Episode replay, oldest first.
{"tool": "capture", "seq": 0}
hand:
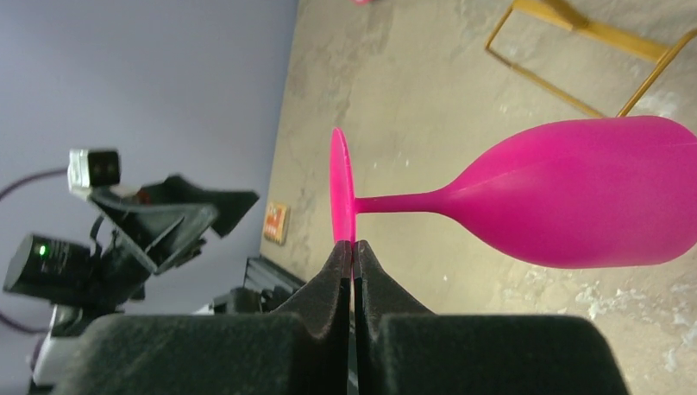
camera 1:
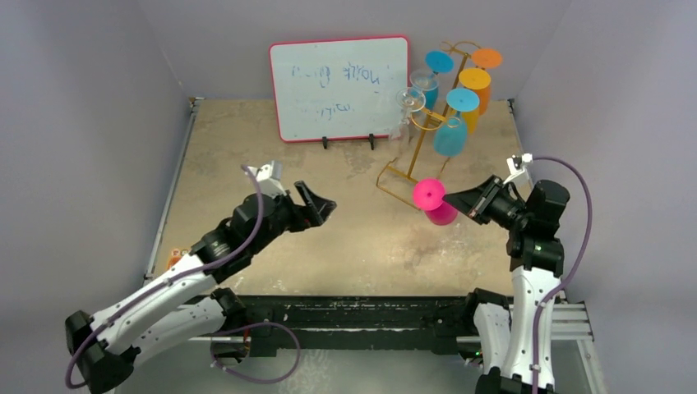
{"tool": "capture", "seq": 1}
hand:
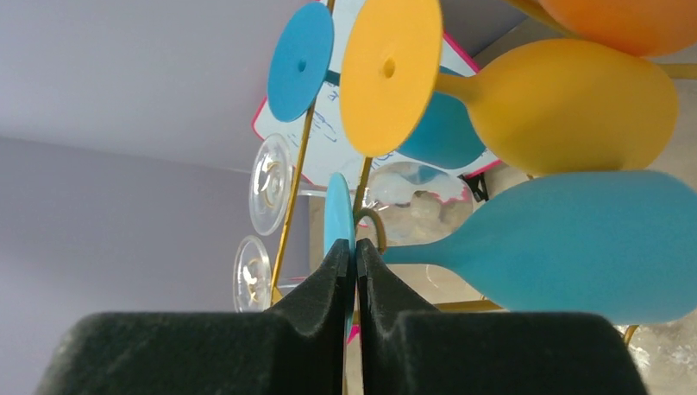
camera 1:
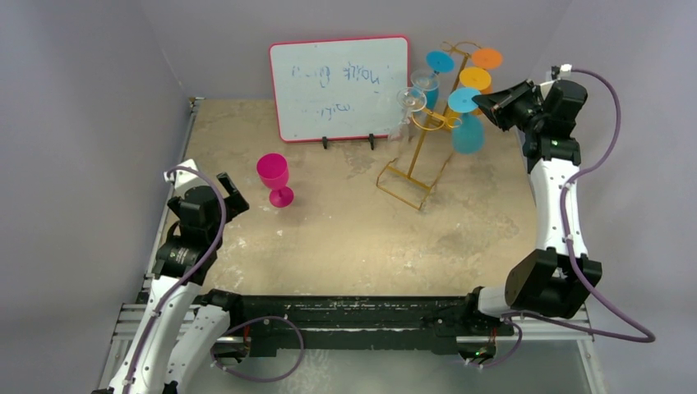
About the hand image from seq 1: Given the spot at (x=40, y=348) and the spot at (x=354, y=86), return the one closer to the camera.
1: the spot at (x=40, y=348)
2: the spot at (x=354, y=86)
2: the spot at (x=354, y=86)
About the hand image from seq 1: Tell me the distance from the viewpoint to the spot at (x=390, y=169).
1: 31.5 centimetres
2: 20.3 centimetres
1: 31.5 centimetres
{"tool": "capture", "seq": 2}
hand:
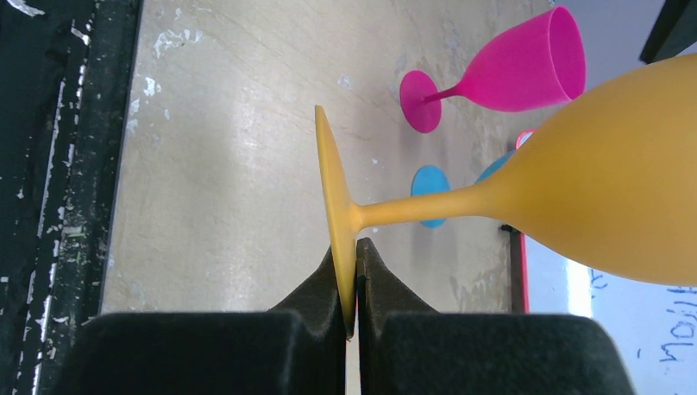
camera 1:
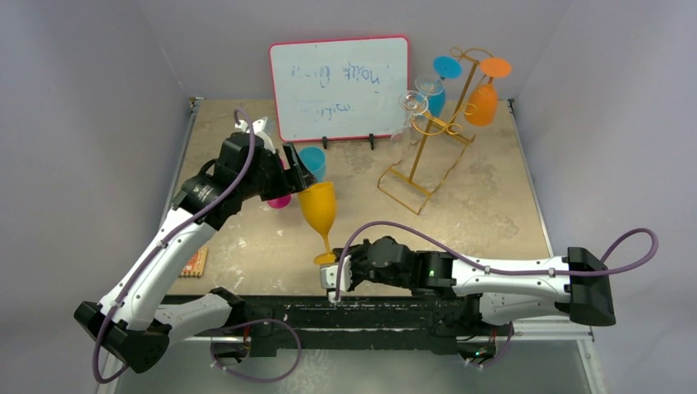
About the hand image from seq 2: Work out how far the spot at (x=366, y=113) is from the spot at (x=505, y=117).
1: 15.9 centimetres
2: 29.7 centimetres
2: 29.7 centimetres
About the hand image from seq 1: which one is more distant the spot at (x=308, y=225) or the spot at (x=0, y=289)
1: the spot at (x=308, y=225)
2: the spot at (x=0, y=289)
1: the spot at (x=308, y=225)
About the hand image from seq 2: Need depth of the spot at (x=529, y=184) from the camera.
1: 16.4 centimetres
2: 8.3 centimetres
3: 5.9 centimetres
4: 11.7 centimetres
4: 11.7 centimetres
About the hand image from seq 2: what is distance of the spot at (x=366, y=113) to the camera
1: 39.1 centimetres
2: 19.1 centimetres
1: 39.1 centimetres
